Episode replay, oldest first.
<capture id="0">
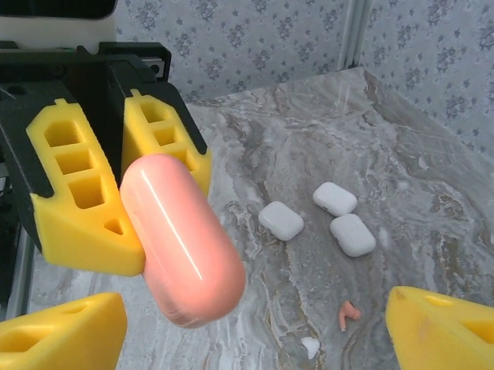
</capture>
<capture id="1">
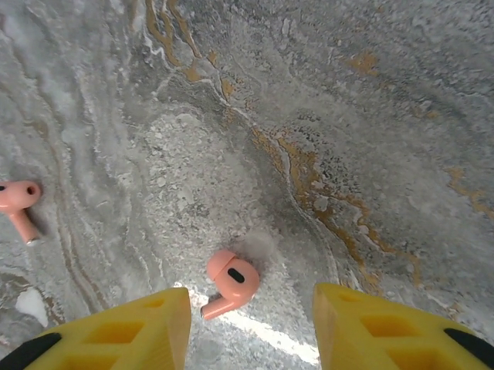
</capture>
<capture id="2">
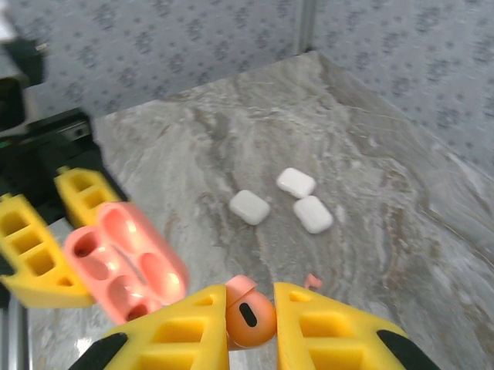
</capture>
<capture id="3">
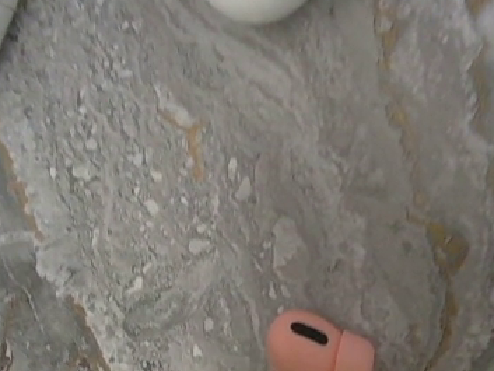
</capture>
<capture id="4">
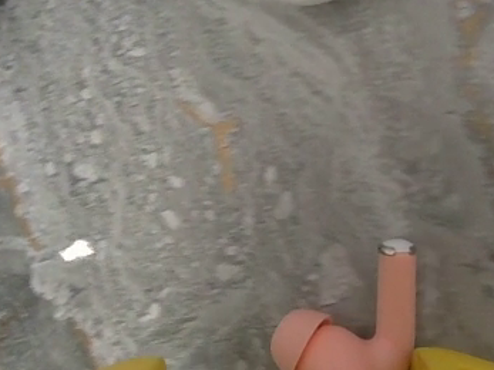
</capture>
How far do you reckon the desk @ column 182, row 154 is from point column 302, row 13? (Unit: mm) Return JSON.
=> {"value_mm": 36}
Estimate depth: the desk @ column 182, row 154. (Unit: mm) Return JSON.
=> {"value_mm": 112}
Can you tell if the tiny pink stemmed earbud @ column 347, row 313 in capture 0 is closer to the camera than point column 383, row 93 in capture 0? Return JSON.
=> {"value": true}
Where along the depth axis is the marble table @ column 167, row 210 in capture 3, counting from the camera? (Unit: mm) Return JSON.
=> {"value_mm": 132}
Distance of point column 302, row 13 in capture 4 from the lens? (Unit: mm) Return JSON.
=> {"value_mm": 103}
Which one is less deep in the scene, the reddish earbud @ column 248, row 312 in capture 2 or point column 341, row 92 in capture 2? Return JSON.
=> {"value": "reddish earbud @ column 248, row 312 in capture 2"}
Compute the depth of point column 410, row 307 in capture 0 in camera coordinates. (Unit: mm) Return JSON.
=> {"value_mm": 80}
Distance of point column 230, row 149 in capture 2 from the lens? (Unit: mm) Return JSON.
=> {"value_mm": 563}
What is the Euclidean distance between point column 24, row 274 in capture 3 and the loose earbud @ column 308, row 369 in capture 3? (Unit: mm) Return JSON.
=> {"value_mm": 83}
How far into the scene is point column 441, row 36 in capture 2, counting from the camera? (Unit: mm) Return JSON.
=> {"value_mm": 501}
